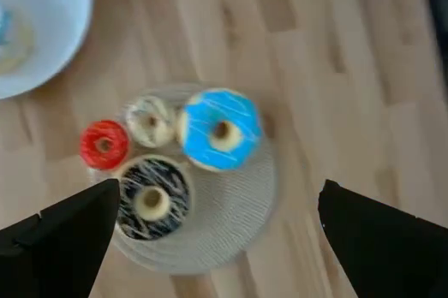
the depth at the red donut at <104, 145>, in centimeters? 25.3
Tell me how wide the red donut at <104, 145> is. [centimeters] 4.3
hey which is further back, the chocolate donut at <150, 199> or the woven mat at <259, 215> woven mat
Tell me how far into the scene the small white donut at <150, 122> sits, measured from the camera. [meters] 0.261
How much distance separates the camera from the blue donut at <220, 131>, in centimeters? 26.4
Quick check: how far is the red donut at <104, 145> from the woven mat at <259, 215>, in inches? 7.0
